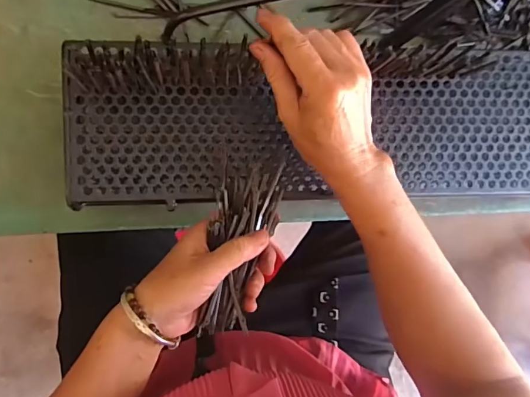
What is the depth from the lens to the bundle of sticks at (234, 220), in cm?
37.0
